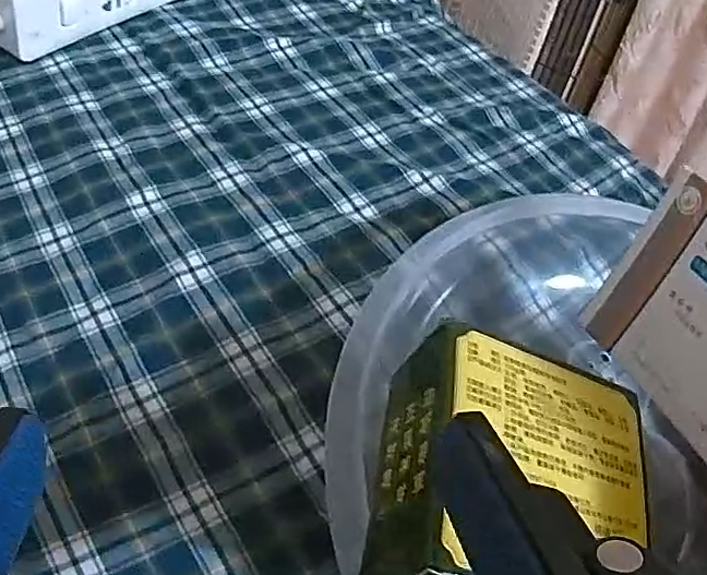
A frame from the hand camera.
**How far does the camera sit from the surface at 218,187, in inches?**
Maybe 10.7 in.

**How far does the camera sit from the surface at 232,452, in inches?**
Maybe 7.8 in.

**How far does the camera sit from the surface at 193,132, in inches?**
Maybe 11.5 in.

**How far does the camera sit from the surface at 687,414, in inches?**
Maybe 7.3 in.

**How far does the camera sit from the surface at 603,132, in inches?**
Maybe 14.2 in.

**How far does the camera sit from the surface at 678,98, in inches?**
Maybe 44.9 in.

